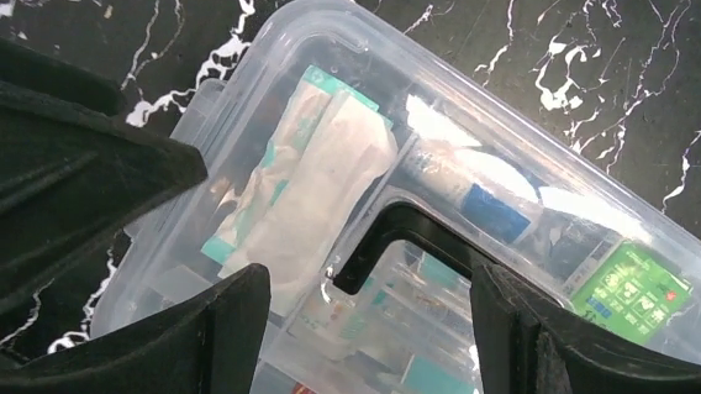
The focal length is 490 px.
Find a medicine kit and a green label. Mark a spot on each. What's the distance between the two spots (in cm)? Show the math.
Medicine kit: pixel (343, 142), depth ~ 17.1 cm
Green label: pixel (632, 294), depth ~ 17.6 cm
Difference across the image ~ 11.8 cm
Depth difference = 17.6 - 17.1 = 0.5 cm
Total distance = sqrt(difference across the image**2 + depth difference**2) = sqrt(11.8**2 + 0.5**2) = 11.8 cm
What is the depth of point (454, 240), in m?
0.169
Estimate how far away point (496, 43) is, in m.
0.286
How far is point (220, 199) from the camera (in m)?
0.180
